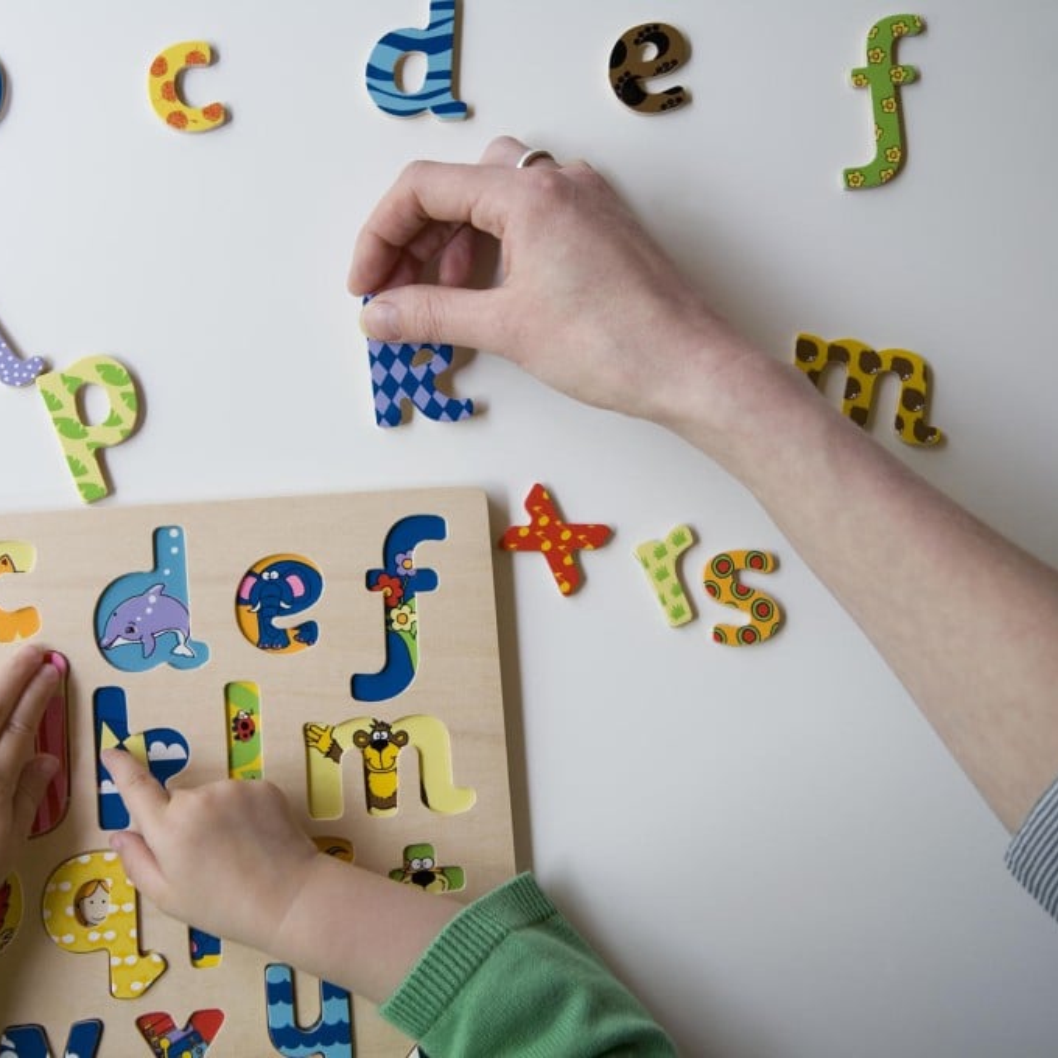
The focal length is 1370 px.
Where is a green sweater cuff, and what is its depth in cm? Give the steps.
Location: (464, 952)
Opposite edges: (391, 1024), (536, 882)
Apparent size = √((536 − 391)² + (1024 − 882)²) = 203 px
True size ≈ 7.5 cm
Depth = focal length × true size ÷ apparent size = 1370 × 7.5 ÷ 203 = 50.6 cm
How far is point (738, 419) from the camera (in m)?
0.505
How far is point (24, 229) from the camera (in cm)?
57.4
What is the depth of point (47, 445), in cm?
57.0
